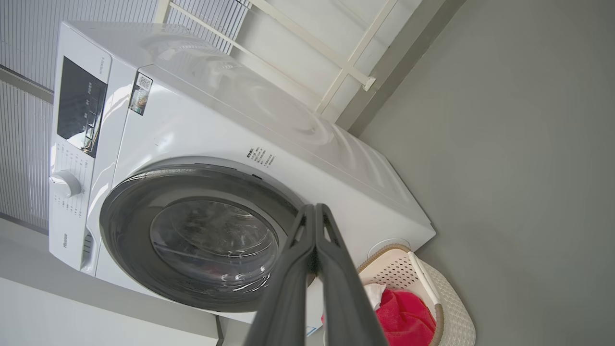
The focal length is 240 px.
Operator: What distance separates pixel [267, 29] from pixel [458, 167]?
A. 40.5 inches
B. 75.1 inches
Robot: A
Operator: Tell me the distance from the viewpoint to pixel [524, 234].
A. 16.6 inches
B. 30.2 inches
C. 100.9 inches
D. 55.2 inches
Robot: A
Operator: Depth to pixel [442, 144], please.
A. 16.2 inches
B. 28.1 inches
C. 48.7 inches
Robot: B
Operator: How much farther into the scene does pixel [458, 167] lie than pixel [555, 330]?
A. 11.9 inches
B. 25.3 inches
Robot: A
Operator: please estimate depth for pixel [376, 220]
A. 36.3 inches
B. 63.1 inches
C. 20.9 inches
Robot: C
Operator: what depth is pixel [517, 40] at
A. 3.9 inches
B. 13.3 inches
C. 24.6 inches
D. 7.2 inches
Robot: C
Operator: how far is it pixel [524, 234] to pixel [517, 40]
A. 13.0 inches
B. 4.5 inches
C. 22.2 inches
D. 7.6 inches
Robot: C
